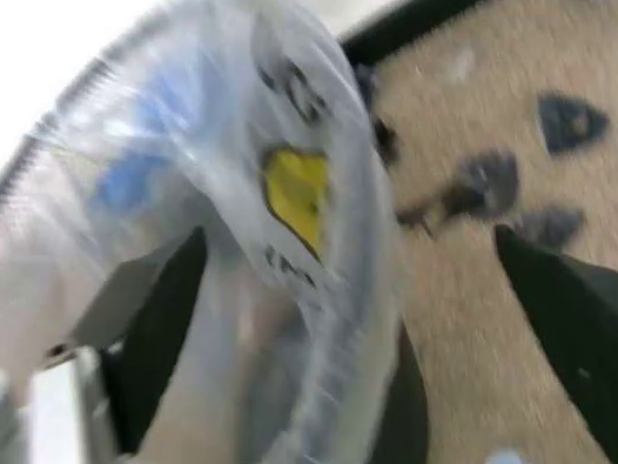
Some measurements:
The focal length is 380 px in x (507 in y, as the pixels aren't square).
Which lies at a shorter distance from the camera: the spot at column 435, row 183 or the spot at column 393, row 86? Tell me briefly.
The spot at column 435, row 183 sits closer.
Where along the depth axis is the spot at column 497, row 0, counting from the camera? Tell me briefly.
Approximately 44.5 centimetres.
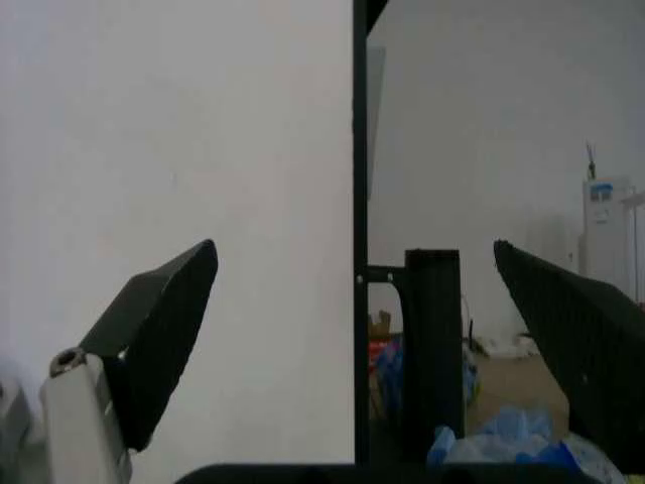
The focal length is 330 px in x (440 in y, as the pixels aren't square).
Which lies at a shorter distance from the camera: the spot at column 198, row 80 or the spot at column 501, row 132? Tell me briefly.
The spot at column 198, row 80 sits closer.
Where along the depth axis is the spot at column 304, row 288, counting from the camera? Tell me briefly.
Approximately 46.2 centimetres.
